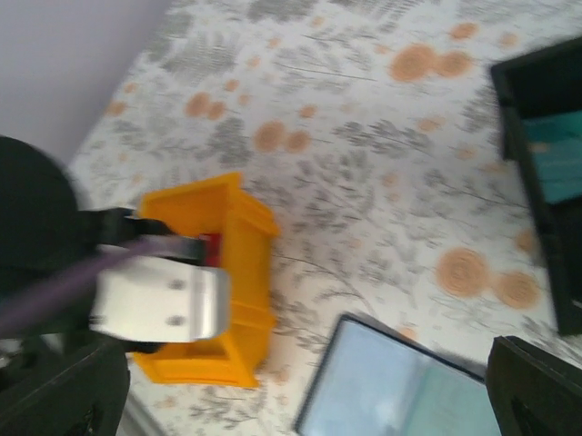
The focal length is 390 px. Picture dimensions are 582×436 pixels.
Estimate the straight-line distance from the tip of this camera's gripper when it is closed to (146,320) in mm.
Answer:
157

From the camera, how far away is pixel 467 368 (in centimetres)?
27.7

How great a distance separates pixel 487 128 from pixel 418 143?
0.059 metres

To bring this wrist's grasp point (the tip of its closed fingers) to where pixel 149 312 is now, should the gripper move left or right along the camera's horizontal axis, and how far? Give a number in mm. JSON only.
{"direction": "left", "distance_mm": 85}

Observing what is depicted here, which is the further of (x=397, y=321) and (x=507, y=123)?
(x=397, y=321)

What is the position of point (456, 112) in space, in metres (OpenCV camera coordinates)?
(0.151, -0.097, 0.351)

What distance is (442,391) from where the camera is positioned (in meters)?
0.278

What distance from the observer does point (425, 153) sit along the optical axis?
35.2 cm

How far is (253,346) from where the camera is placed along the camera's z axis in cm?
33.2

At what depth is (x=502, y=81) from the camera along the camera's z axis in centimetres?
25.5

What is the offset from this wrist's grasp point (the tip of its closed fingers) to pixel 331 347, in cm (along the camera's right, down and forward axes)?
(3.0, 7.5, 23.5)

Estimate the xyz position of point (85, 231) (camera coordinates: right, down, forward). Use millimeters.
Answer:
(-89, 6, 170)

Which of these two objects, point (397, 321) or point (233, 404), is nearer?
point (397, 321)

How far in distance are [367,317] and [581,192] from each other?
0.599 ft

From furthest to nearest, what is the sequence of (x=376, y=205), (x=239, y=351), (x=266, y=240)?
(x=266, y=240) → (x=376, y=205) → (x=239, y=351)

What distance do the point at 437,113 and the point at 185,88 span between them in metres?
0.364

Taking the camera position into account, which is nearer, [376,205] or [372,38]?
[376,205]

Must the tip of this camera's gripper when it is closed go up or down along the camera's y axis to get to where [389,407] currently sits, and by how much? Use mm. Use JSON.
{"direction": "down", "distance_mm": 110}

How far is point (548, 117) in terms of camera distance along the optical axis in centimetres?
29.0

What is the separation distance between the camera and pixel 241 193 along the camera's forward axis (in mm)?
346

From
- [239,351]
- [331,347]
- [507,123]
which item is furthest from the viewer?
[331,347]

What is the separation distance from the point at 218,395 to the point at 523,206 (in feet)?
1.027

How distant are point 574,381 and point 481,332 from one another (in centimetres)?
23.9

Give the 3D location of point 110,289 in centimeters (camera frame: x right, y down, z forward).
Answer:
(-10.7, 4.3, 23.4)

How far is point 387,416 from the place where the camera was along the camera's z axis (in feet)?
0.955

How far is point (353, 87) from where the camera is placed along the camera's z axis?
418 mm

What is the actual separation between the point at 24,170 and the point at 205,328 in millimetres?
116
